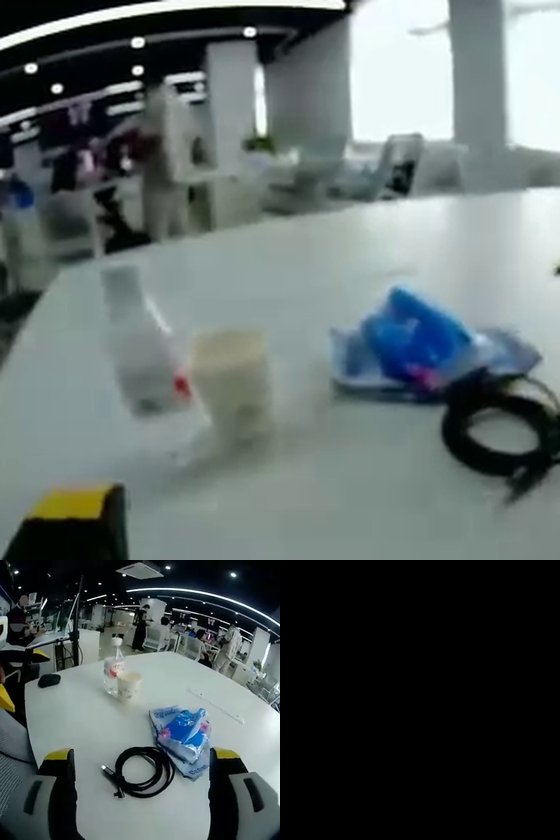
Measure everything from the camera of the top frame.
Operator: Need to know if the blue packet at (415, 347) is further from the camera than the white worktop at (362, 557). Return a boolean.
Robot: true
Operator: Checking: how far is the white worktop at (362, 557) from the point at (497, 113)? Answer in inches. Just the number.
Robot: 127.4
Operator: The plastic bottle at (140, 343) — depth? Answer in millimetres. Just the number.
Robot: 277
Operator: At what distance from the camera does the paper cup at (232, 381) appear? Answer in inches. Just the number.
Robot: 12.1
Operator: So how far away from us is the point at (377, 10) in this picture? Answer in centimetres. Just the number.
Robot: 372.7
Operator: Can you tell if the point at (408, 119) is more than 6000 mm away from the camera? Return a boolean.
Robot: false
